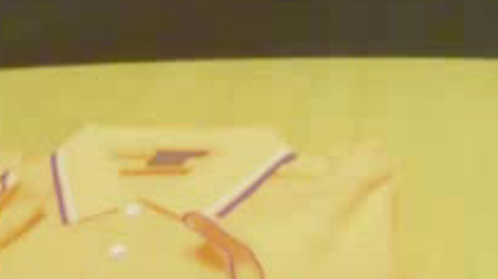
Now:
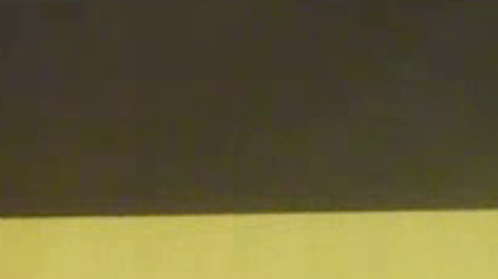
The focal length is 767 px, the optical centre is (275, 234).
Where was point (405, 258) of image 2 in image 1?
[434, 86]
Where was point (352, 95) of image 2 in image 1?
out of view
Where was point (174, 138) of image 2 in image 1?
[261, 2]
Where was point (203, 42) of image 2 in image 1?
out of view
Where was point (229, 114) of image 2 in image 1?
out of view
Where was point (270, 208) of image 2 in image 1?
[334, 59]
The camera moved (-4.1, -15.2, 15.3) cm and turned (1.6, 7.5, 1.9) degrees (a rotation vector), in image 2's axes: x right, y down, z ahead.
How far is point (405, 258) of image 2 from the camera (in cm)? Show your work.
In image 1: (434, 86)
Lens distortion: too large to triangulate
Estimated depth ≈ 52.3 cm
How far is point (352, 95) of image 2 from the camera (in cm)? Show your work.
In image 1: out of view, so can't triangulate
Estimated depth ≈ 53.8 cm
